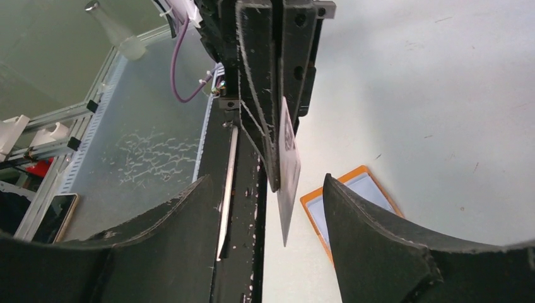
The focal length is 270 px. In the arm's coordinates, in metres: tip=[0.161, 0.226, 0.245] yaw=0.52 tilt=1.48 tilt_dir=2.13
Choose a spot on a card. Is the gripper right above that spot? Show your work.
Card: at (288, 165)
Going straight down, the gripper lands at: (333, 264)
Error right in the picture ≈ 0.008 m, after correcting for the viewing angle (in raw pixels, the point is left of the landing spot)
Error up in the picture ≈ 0.020 m
Picture right, in the arm's axes = (cos(yaw), sin(yaw)) = (cos(0.52), sin(0.52)) = (0.868, 0.497)
Picture up, in the arm's axes = (-sin(yaw), cos(yaw)) = (-0.497, 0.868)
Move = error right * picture right + error up * picture up = 0.008 * (0.868, 0.497) + 0.020 * (-0.497, 0.868) = (-0.003, 0.021) m
Goal = tip + move = (0.161, 0.226) + (-0.003, 0.021) = (0.158, 0.247) m
Length of the move = sqrt((-0.003)^2 + 0.021^2) = 0.021 m
Lined up (within 0.02 m)? 0.021 >= 0.02, so no
